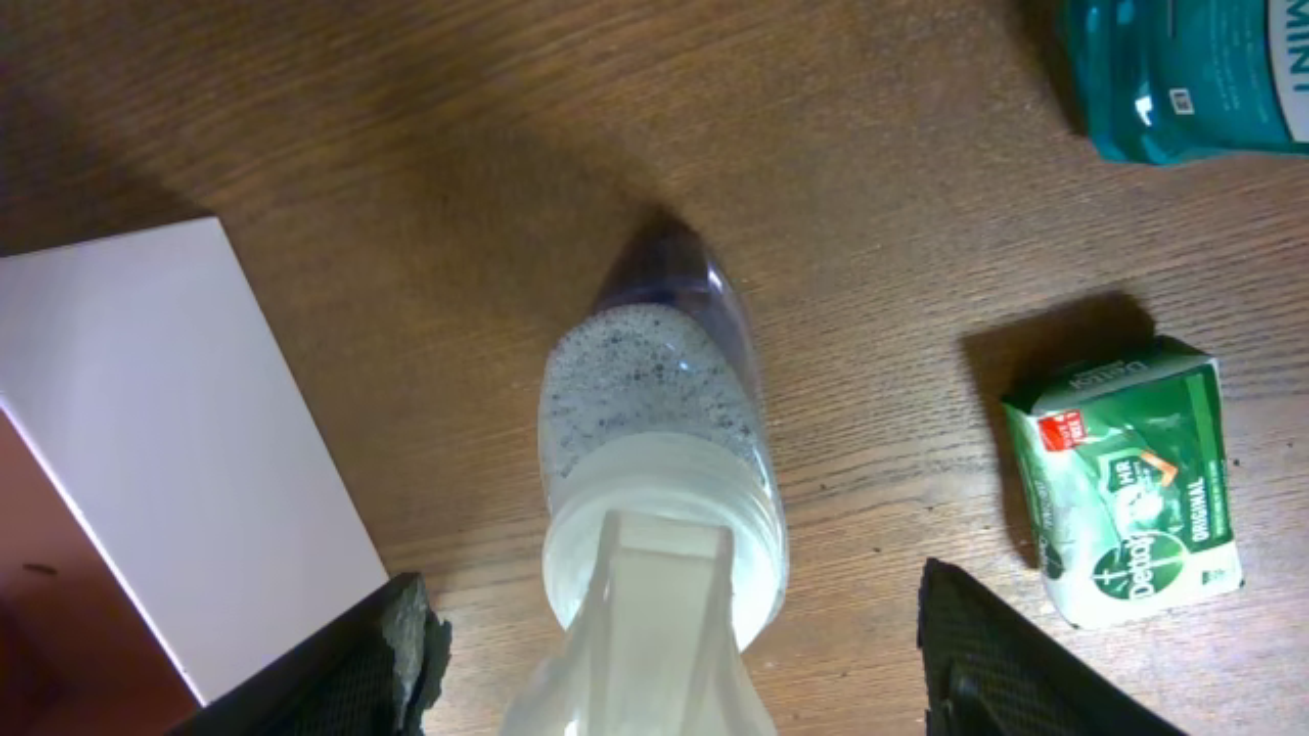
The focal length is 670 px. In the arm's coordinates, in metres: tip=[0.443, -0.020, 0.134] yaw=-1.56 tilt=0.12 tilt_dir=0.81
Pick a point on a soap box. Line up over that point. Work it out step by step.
Soap box: at (1125, 481)
Spot straight below the gripper: (686, 330)
Gap right in the image ~ 0.134 m
Gap up in the image ~ -0.034 m
Image right, in the arm's axes = (cos(yaw), sin(yaw)) = (cos(-1.56), sin(-1.56)) = (0.011, -1.000)
Image up, in the arm's axes = (-sin(yaw), cos(yaw)) = (1.000, 0.011)
Move = gap right * image right + gap up * image up = 0.134 * (0.011, -1.000) + (-0.034) * (1.000, 0.011) = (-0.033, -0.134) m
Target = tip + move = (0.443, -0.020) + (-0.033, -0.134) = (0.410, -0.154) m
Distance to move = sqrt((-0.033)**2 + (-0.134)**2) = 0.138 m
Already lined up (within 0.02 m)? 0.138 >= 0.02, so no
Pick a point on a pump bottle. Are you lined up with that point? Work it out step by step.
Pump bottle: at (655, 409)
Spot straight below the gripper: (686, 330)
Gap right in the image ~ -0.002 m
Gap up in the image ~ 0.016 m (as if seen from straight overhead; perspective puts the point's pixel below the landing spot)
Image right, in the arm's axes = (cos(yaw), sin(yaw)) = (cos(-1.56), sin(-1.56)) = (0.011, -1.000)
Image up, in the arm's axes = (-sin(yaw), cos(yaw)) = (1.000, 0.011)
Move = gap right * image right + gap up * image up = -0.002 * (0.011, -1.000) + 0.016 * (1.000, 0.011) = (0.016, 0.002) m
Target = tip + move = (0.443, -0.020) + (0.016, 0.002) = (0.459, -0.018) m
Distance to move = sqrt(0.016**2 + 0.002**2) = 0.016 m
Lined up (within 0.02 m)? 0.016 < 0.02, so yes
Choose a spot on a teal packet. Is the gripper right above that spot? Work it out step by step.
Teal packet: at (1199, 74)
Spot straight below the gripper: (686, 330)
Gap right in the image ~ 0.110 m
Gap up in the image ~ 0.076 m
Image right, in the arm's axes = (cos(yaw), sin(yaw)) = (cos(-1.56), sin(-1.56)) = (0.011, -1.000)
Image up, in the arm's axes = (-sin(yaw), cos(yaw)) = (1.000, 0.011)
Move = gap right * image right + gap up * image up = 0.110 * (0.011, -1.000) + 0.076 * (1.000, 0.011) = (0.077, -0.109) m
Target = tip + move = (0.443, -0.020) + (0.077, -0.109) = (0.520, -0.129) m
Distance to move = sqrt(0.077**2 + (-0.109)**2) = 0.133 m
Lined up (within 0.02 m)? 0.133 >= 0.02, so no
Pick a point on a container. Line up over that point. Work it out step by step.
Container: at (166, 428)
Spot straight below the gripper: (686, 330)
Gap right in the image ~ -0.147 m
Gap up in the image ~ -0.016 m
Image right, in the arm's axes = (cos(yaw), sin(yaw)) = (cos(-1.56), sin(-1.56)) = (0.011, -1.000)
Image up, in the arm's axes = (-sin(yaw), cos(yaw)) = (1.000, 0.011)
Move = gap right * image right + gap up * image up = -0.147 * (0.011, -1.000) + (-0.016) * (1.000, 0.011) = (-0.018, 0.147) m
Target = tip + move = (0.443, -0.020) + (-0.018, 0.147) = (0.425, 0.127) m
Distance to move = sqrt((-0.018)**2 + 0.147**2) = 0.148 m
Already lined up (within 0.02 m)? 0.148 >= 0.02, so no
